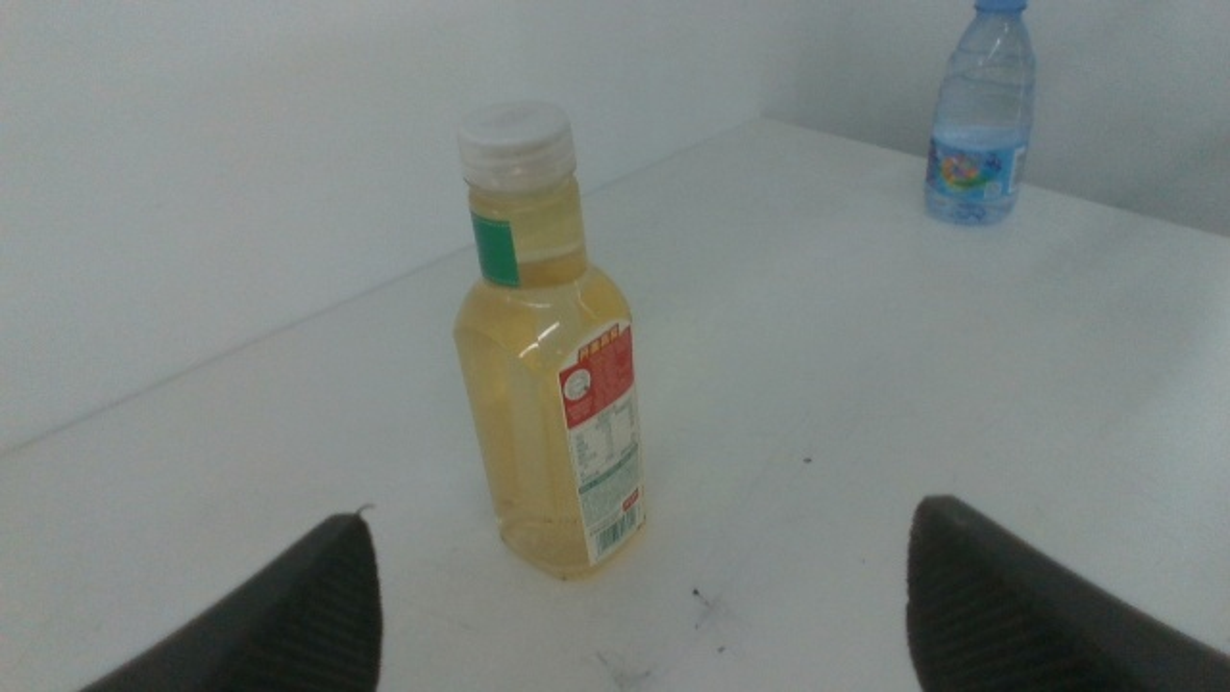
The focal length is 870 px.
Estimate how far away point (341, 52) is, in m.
0.543
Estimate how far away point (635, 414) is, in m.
0.356
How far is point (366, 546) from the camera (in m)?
0.112
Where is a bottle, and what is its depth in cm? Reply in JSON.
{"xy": [544, 318], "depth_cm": 30.7}
